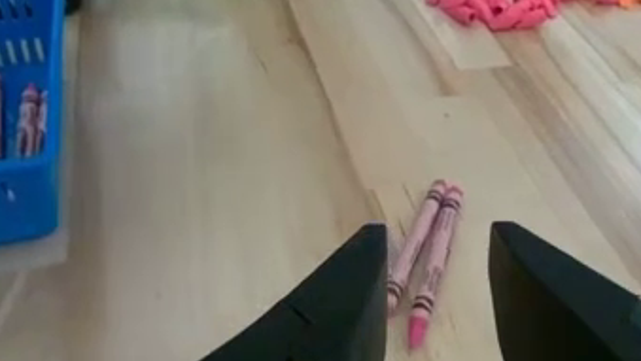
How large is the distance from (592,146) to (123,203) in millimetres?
259

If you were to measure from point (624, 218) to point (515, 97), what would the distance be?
0.348 ft

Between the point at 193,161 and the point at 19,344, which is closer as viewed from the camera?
the point at 19,344

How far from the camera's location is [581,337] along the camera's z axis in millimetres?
67

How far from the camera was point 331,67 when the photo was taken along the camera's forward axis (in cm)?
38.7

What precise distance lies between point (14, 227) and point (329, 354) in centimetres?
24.4

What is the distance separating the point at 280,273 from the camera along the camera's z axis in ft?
0.910

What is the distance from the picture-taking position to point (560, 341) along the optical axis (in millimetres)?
74

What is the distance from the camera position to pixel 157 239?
0.288 m

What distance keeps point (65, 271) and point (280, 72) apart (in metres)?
0.170

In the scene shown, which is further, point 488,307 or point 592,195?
point 592,195

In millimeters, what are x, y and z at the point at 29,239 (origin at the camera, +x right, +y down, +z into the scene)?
(-124, 25, 282)

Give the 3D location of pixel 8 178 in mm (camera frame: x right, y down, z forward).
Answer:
(-115, -1, 243)

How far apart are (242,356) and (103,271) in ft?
0.750

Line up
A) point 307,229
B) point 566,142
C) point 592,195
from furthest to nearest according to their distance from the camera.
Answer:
point 566,142 → point 592,195 → point 307,229

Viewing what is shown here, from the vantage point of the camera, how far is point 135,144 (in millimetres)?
329

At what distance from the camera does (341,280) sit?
8.1cm

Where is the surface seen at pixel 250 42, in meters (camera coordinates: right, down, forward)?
(-0.044, -0.090, 0.400)

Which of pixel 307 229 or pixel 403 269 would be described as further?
pixel 307 229

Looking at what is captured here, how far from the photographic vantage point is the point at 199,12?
0.421m

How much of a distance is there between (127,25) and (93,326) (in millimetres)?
218

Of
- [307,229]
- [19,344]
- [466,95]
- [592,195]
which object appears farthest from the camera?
[466,95]

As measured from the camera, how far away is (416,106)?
0.365m
